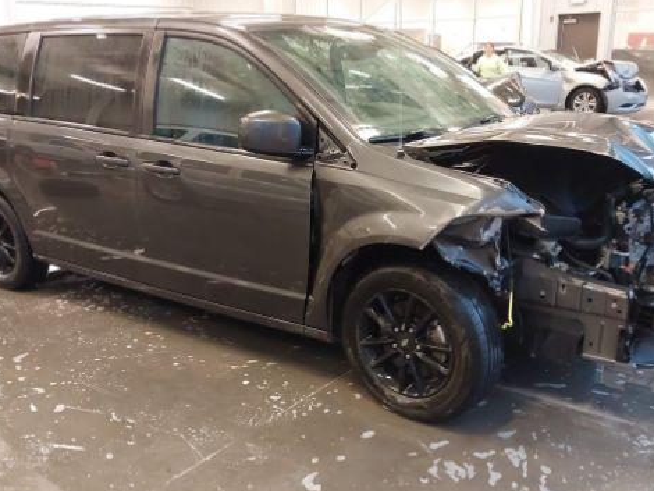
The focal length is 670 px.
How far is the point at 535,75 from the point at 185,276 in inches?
460

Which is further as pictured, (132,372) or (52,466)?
(132,372)

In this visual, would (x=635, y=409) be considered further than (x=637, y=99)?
No

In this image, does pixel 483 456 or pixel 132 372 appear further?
pixel 132 372

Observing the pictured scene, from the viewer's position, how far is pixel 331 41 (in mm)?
3409

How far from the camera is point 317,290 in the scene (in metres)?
2.96

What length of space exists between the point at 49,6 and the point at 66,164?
20146 millimetres

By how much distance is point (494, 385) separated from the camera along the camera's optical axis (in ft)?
9.49

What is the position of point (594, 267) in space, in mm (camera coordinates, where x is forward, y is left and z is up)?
(2807, -1105, -93)

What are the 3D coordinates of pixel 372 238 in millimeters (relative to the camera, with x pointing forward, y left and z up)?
(2714, -181, 27)

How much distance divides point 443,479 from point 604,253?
3.82 feet

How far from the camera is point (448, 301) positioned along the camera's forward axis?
2658mm

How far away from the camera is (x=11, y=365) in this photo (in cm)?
342

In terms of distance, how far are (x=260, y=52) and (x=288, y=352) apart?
152 cm

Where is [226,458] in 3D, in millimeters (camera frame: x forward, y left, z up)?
(2628, 400, -844)

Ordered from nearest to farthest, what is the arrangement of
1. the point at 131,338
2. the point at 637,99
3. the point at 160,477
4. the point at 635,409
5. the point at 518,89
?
the point at 160,477 < the point at 635,409 < the point at 131,338 < the point at 518,89 < the point at 637,99

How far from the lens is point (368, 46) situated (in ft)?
11.6

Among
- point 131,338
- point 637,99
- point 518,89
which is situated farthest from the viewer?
point 637,99

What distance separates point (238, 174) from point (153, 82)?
0.74 metres

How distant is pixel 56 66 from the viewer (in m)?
3.79

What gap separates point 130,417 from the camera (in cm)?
292

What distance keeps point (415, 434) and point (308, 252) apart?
895 mm

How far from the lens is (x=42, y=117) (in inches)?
151
